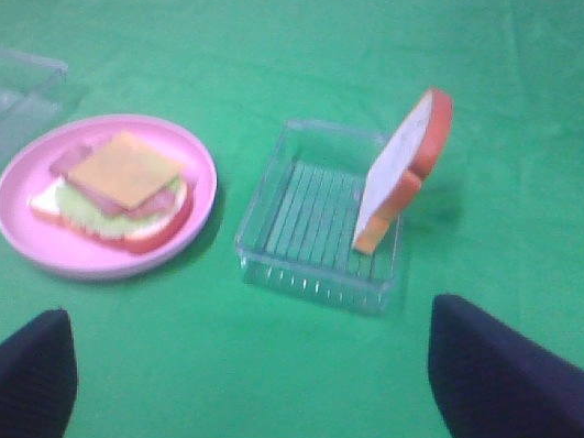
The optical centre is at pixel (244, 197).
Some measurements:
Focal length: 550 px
<question>Tell me the x, y, z offset in metres from the gripper's fingertips to the orange crust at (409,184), along camera axes x right, y down, z forward.</question>
<answer>(0.134, -0.042, 0.327)</answer>
